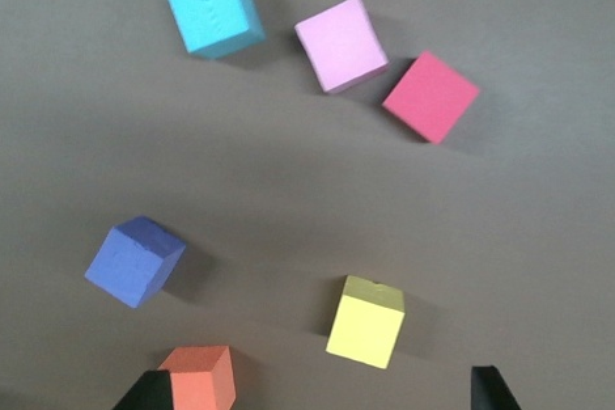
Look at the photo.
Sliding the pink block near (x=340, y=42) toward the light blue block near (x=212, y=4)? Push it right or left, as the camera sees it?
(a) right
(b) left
(b)
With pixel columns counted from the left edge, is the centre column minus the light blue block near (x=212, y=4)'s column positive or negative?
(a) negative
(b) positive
(b)
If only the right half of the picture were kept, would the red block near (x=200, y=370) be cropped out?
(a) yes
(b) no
(a)
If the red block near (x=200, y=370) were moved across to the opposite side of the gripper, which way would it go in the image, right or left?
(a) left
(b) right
(b)
